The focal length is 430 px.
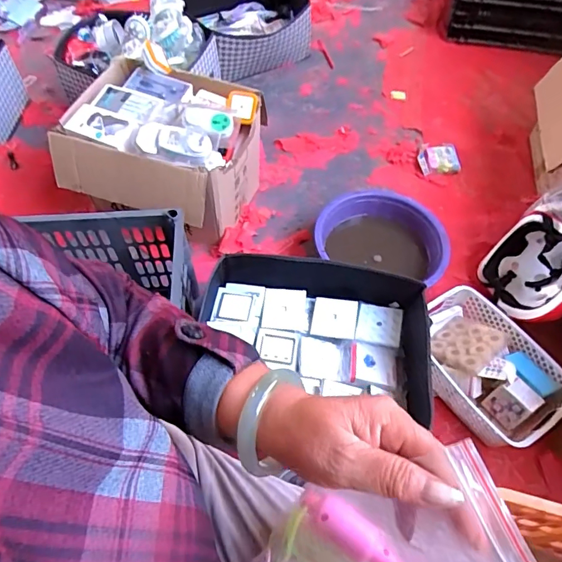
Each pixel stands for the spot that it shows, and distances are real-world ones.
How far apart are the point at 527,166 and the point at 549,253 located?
15.94 inches

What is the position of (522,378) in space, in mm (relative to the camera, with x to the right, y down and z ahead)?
(457, 188, 848)

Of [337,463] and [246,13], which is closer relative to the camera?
[337,463]

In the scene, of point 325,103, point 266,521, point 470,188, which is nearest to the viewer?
point 266,521

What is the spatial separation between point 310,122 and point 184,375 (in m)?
1.248

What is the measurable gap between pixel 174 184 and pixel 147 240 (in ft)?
0.460

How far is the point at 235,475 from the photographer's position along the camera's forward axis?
1.342 ft

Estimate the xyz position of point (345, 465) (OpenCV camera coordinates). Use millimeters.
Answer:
(35, 102, 232)

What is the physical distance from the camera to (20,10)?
74.25 inches

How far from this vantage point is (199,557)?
25.9 cm

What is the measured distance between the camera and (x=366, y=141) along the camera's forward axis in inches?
52.49

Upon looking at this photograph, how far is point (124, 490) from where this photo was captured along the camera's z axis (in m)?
0.231

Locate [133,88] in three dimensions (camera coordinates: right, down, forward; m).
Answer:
(-0.348, -0.450, 1.016)

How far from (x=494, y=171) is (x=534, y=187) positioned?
12.2cm

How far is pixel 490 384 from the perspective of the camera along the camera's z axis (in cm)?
87.5

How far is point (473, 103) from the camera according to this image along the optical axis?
137.5cm

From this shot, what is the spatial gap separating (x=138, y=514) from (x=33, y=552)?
0.061 m

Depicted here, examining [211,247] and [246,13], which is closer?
[211,247]

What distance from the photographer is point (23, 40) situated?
172.2cm

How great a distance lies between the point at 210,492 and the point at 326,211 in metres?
0.750

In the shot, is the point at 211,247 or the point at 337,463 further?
the point at 211,247

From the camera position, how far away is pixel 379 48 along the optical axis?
1.609 m

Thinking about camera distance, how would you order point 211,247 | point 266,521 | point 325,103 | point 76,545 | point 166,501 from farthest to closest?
1. point 325,103
2. point 211,247
3. point 266,521
4. point 166,501
5. point 76,545
